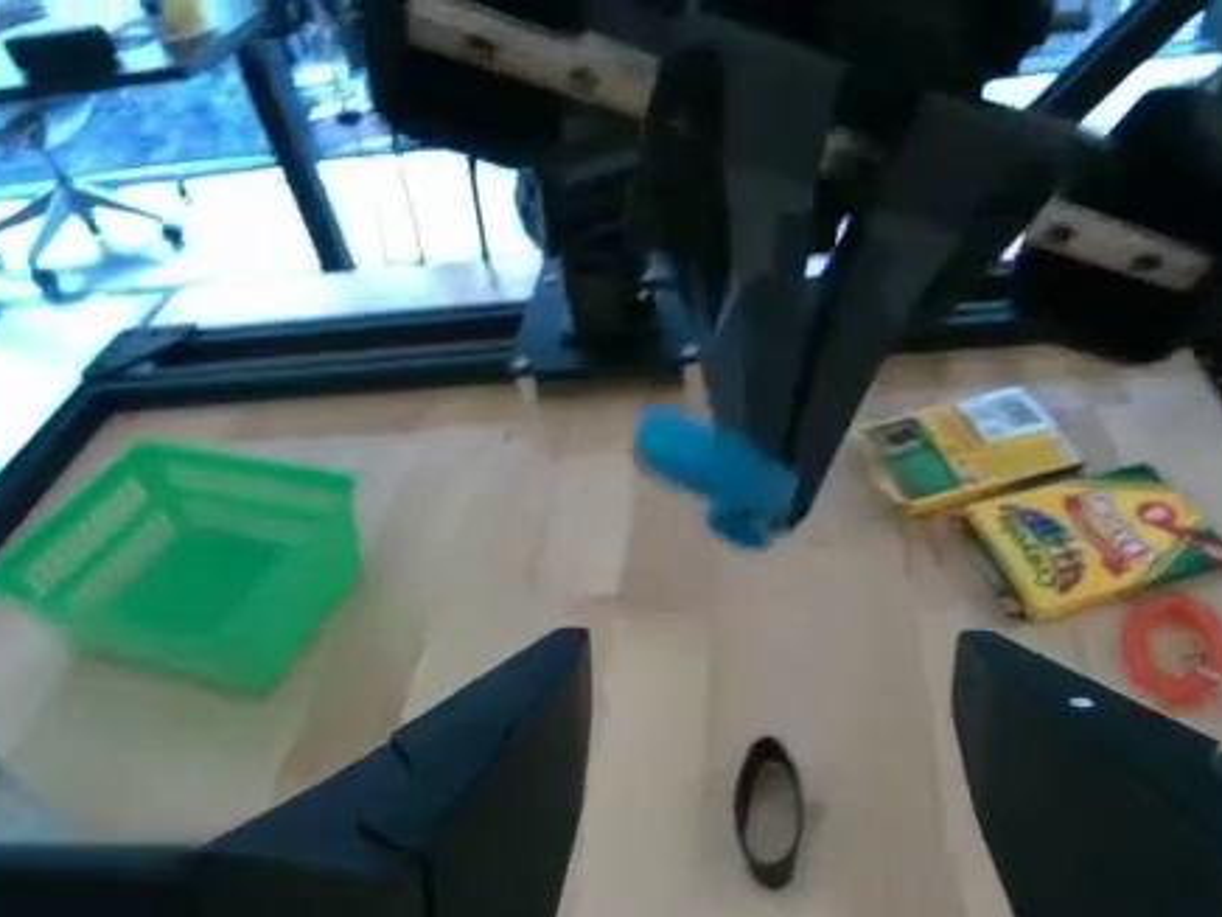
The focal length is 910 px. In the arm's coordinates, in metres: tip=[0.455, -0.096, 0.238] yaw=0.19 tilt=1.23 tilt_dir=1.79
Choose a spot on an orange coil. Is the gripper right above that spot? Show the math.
Orange coil: pixel (1186, 688)
Where the gripper would land: below the image
Error right in the image ≈ 0.174 m
Error up in the image ≈ 0.166 m
Image right, in the arm's axes = (cos(yaw), sin(yaw)) = (cos(0.19), sin(0.19)) = (0.982, 0.189)
Image up, in the arm's axes = (-sin(yaw), cos(yaw)) = (-0.189, 0.982)
Move = error right * image right + error up * image up = 0.174 * (0.982, 0.189) + 0.166 * (-0.189, 0.982) = (0.139, 0.196) m
Goal = tip + move = (0.455, -0.096) + (0.139, 0.196) = (0.594, 0.100) m
Distance to move = sqrt(0.139^2 + 0.196^2) = 0.240 m
Lined up (within 0.02 m)? 0.240 >= 0.02, so no
